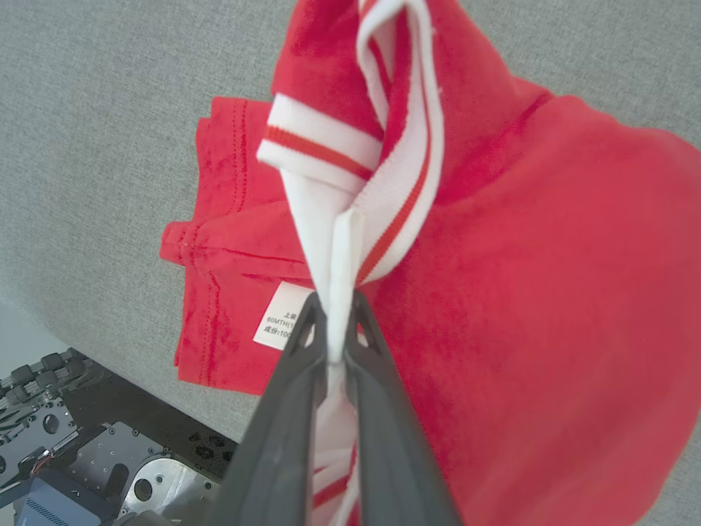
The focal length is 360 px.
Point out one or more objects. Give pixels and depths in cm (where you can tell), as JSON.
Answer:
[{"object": "red garment", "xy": [539, 293], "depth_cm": 16.3}, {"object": "white label", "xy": [275, 321]}]

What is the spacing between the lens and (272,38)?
7.34 inches

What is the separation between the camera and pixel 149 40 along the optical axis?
19.6 cm

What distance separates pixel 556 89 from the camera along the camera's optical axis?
170 millimetres

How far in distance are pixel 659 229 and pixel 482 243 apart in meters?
0.08

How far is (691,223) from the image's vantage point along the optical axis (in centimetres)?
16.1

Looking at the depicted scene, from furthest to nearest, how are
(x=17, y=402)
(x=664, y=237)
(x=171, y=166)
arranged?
(x=17, y=402), (x=171, y=166), (x=664, y=237)

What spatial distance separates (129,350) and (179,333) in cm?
4.0

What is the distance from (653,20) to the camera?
168 mm

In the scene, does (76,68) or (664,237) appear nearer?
(664,237)

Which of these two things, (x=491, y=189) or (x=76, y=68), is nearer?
(x=491, y=189)

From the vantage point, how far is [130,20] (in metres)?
0.20

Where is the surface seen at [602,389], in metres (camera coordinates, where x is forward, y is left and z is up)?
(0.165, -0.117, -0.058)

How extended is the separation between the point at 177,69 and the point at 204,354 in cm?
15.7

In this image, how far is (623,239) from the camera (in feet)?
0.53

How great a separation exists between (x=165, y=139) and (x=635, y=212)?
0.24 meters

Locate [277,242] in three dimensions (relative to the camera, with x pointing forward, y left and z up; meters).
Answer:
(0.172, 0.035, 0.009)

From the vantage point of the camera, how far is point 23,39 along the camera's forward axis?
0.21 m
